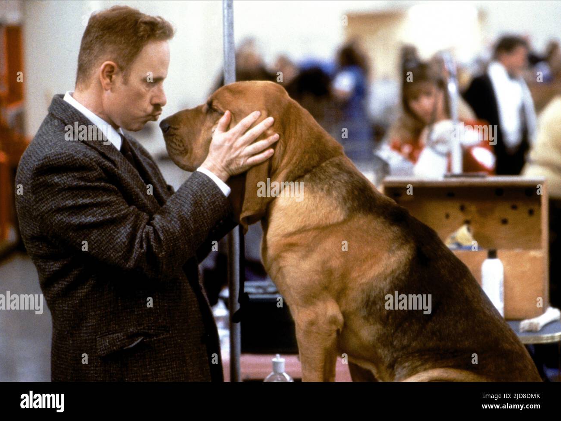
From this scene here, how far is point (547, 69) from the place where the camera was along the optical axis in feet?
17.3

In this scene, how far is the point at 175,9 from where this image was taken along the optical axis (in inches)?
187

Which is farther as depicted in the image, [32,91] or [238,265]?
[32,91]

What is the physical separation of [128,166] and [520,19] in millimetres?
3920

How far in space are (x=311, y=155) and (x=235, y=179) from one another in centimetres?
24

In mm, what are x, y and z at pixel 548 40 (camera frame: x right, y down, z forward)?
(2003, -1272, 5153)

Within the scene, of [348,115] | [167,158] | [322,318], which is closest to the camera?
[322,318]

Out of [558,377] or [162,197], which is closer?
[162,197]

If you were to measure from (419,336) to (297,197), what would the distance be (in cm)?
54

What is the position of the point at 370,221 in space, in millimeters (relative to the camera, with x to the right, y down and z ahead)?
(268, 32, 2055)

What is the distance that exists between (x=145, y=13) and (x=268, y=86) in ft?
1.54

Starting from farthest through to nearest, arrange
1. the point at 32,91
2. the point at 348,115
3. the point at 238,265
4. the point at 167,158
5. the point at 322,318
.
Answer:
the point at 348,115, the point at 32,91, the point at 167,158, the point at 238,265, the point at 322,318

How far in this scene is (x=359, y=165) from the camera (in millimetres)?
5121

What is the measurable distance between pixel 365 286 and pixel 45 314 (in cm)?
460

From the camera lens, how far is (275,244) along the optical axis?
2010 mm

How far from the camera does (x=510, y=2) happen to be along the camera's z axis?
516 centimetres

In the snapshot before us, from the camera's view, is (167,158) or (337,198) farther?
(167,158)

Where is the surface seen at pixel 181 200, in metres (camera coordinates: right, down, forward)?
(-0.28, -0.03, 1.96)

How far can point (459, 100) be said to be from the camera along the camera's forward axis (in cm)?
512

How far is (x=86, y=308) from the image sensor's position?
198 centimetres

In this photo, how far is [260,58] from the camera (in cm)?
592

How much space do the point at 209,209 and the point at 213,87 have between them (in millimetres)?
3070

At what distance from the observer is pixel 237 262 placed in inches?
96.4
